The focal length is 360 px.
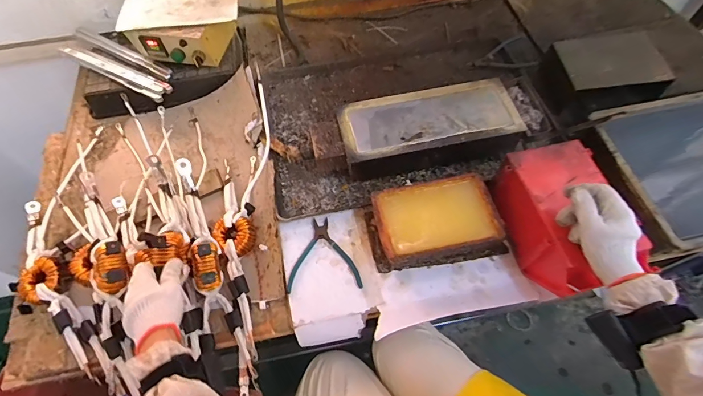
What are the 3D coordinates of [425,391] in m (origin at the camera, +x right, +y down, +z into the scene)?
(0.124, 0.323, 0.605)

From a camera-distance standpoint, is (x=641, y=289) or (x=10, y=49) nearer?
(x=641, y=289)

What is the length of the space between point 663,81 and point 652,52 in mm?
82

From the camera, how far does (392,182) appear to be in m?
0.72

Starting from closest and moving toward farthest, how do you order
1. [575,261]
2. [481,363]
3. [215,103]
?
[575,261]
[215,103]
[481,363]

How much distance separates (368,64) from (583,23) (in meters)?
0.67

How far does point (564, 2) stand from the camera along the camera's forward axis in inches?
41.77

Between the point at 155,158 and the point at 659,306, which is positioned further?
the point at 155,158

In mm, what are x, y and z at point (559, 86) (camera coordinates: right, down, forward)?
(474, -254, 824)

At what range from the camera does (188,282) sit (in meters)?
0.64

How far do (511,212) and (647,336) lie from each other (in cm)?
24.3

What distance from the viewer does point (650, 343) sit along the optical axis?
0.42 m

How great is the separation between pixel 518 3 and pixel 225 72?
0.85 metres

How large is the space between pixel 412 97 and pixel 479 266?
34.7 cm

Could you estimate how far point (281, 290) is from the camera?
0.64 metres

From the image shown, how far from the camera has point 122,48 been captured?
86.9cm

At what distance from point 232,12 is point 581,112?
80.5 centimetres

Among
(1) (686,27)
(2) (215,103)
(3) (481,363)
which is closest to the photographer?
(2) (215,103)

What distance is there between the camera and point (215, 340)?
0.61 metres

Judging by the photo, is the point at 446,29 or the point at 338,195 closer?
the point at 338,195

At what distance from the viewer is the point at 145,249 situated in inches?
24.81

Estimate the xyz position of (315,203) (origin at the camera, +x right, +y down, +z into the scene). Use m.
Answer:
(-0.070, 0.011, 0.706)

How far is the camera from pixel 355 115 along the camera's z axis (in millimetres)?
700
